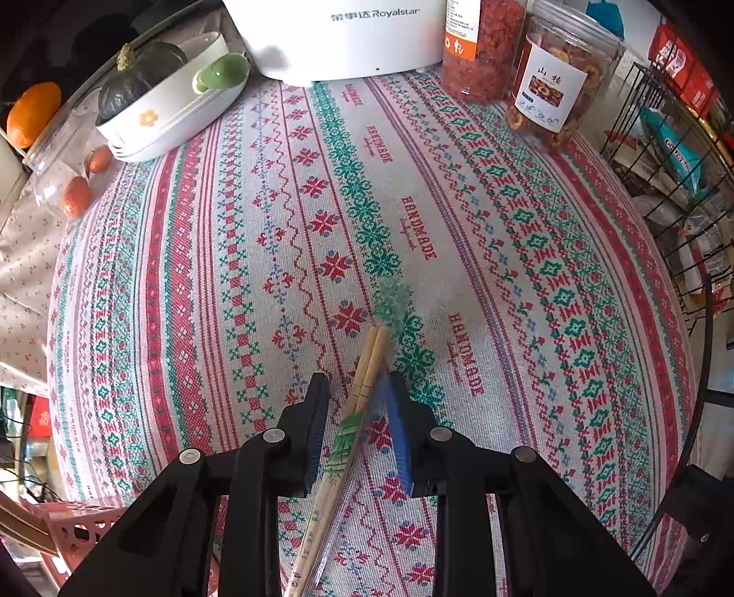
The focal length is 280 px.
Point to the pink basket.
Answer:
(78, 528)

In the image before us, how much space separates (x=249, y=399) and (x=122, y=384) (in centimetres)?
11.1

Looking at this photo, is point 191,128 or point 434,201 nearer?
point 434,201

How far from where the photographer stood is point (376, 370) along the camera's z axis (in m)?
0.13

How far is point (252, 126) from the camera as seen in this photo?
190 mm

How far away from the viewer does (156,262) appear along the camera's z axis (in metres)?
0.16

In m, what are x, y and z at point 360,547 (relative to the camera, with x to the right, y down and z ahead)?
(0.001, 0.119, 0.104)

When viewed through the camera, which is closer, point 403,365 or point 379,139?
point 403,365

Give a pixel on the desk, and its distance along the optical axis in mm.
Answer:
[528,257], 137 mm

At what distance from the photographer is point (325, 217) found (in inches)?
6.16

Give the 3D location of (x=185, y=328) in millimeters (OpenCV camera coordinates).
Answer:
(-104, 11, 146)

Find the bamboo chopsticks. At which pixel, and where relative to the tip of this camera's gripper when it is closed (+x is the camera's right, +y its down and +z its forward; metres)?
[367,368], offset (0.004, -0.008, -0.001)

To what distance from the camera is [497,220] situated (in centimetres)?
14.4

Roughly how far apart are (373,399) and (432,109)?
0.21 metres

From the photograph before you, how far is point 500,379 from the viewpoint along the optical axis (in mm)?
122

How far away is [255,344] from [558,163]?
0.24 m

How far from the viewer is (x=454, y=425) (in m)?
0.12

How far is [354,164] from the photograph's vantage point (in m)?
0.17

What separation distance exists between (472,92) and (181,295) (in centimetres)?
27.0

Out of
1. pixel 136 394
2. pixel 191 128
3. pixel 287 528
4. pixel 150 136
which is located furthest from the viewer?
pixel 191 128
